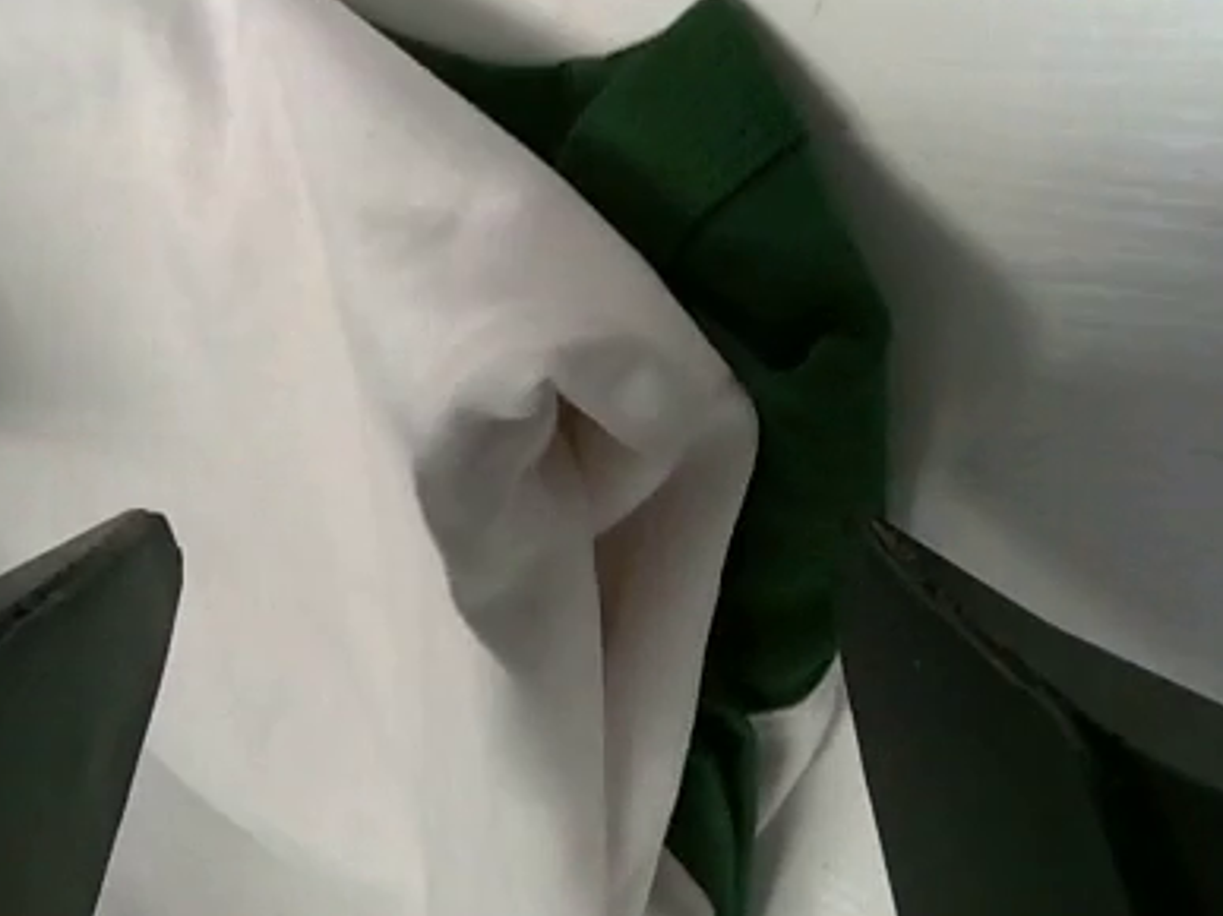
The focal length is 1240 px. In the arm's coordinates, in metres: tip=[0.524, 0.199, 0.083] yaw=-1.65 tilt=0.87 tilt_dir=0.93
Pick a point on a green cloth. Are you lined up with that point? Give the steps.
Green cloth: pixel (677, 137)
Spot straight below the gripper: (612, 483)
Offset right in the image ≈ -0.014 m (measured in the arm's xy plane; from this camera angle, the point appears right of the landing spot)
Offset up in the image ≈ 0.038 m
Image right, in the arm's axes = (cos(yaw), sin(yaw)) = (cos(-1.65), sin(-1.65)) = (-0.079, -0.997)
Image up, in the arm's axes = (-sin(yaw), cos(yaw)) = (0.997, -0.079)
Move = offset right · image right + offset up · image up = -0.014 · (-0.079, -0.997) + 0.038 · (0.997, -0.079) = (0.039, 0.011) m
Target = tip + move = (0.524, 0.199) + (0.039, 0.011) = (0.563, 0.210) m
Distance to move = √(0.039² + 0.011²) = 0.041 m
Lined up (within 0.02 m)? 0.041 ≥ 0.02, so no
